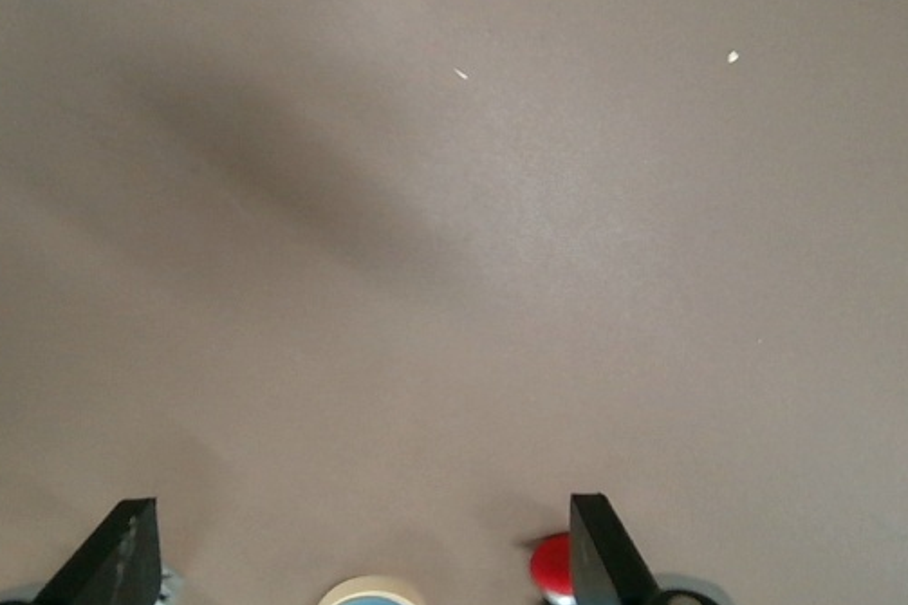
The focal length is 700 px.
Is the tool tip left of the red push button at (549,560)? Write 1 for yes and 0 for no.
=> 1
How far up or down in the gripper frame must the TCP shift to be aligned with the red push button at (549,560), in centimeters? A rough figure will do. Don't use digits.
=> Twelve centimetres down.
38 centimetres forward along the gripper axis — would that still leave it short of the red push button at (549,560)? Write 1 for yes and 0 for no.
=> 0
